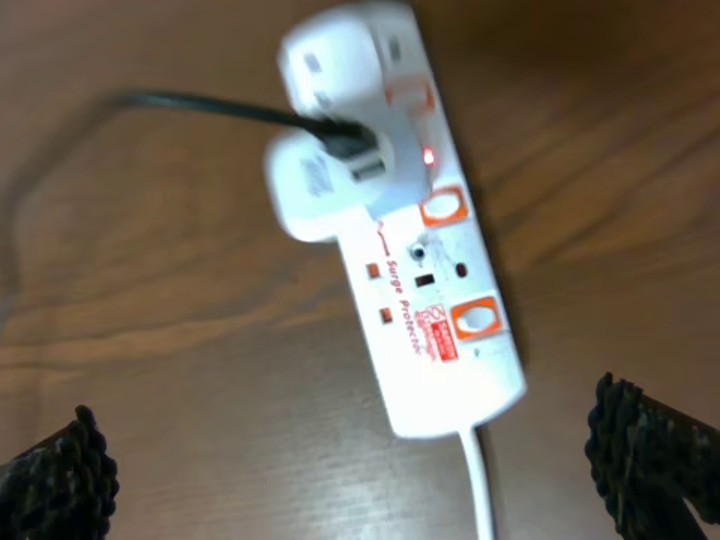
The z-distance from the camera to pixel (647, 437) is eight centimetres.
Comparing pixel (507, 506) and pixel (24, 374), the more distant object is pixel (24, 374).
Pixel (294, 347) has a depth from the camera of twenty-seven centimetres.
Between pixel (306, 170) and pixel (62, 461), the one more in the foreground is pixel (62, 461).
A string stretched from pixel (24, 374) to pixel (435, 119) would measure thirty-two centimetres.
The z-distance from the camera to pixel (435, 119) is twenty-three centimetres.
The vector from pixel (507, 506) to pixel (294, 347) has a length of fourteen centimetres.
The Euclidean distance from pixel (647, 437) to pixel (62, 461) measures ten centimetres.
